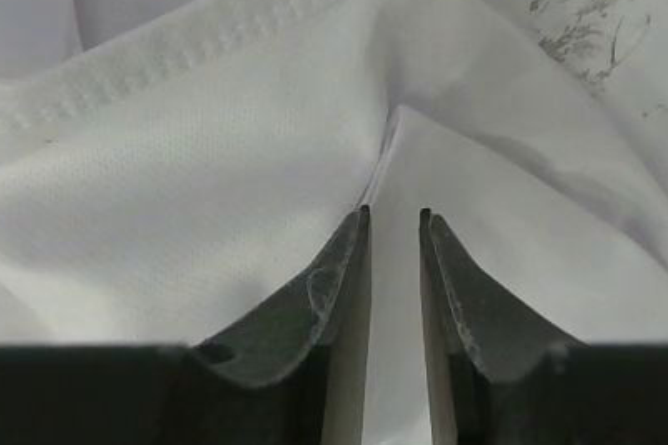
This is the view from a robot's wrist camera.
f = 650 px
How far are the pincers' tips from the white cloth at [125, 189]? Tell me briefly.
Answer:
5.9 cm, roughly.
